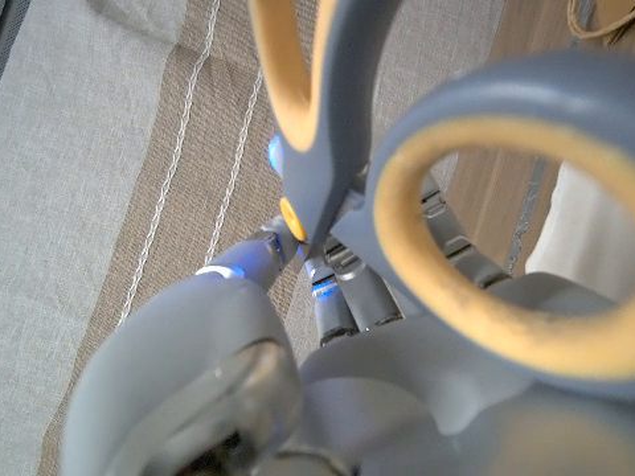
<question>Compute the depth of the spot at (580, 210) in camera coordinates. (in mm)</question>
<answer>190 mm.</answer>
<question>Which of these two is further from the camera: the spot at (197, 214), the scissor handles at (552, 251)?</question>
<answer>The spot at (197, 214).</answer>
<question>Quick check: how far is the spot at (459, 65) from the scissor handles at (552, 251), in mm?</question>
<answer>470 mm.</answer>
